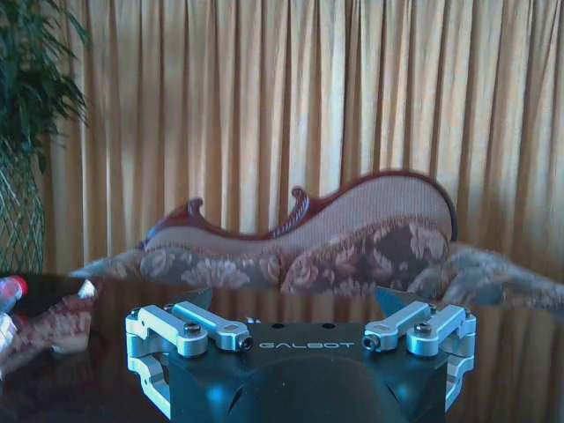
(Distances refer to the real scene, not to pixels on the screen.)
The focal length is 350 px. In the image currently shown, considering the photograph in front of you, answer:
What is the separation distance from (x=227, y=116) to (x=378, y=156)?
1.06 meters

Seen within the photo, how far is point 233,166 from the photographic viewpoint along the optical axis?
2.40 m

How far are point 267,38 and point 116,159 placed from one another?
4.452 feet

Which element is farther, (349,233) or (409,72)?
(409,72)

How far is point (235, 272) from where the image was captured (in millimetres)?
1621

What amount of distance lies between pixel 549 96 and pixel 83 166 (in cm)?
317.3

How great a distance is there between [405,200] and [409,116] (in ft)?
2.74

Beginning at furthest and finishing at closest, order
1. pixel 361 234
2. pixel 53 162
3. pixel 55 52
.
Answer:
pixel 53 162 → pixel 55 52 → pixel 361 234

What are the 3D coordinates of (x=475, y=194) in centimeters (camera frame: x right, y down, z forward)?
(129.1, -12.8, 224.8)

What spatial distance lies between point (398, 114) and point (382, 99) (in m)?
0.14

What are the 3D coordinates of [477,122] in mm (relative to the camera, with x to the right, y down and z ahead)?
(1277, -591, 2202)

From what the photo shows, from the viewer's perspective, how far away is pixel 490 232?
7.427 feet

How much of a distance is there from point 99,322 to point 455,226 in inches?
67.25

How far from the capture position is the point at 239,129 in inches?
93.15

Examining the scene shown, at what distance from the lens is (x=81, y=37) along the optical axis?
6.658 feet

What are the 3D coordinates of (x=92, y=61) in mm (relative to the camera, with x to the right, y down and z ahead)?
(-1318, -1084, 2424)

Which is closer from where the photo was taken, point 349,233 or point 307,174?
point 349,233

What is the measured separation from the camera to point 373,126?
2.28 metres

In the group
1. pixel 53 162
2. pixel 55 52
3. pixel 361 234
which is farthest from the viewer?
pixel 53 162

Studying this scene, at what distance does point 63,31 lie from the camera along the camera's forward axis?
95.18 inches

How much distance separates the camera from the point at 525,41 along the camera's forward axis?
6.975 ft

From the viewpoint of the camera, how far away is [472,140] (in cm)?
221.8

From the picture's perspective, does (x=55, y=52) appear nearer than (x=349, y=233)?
No
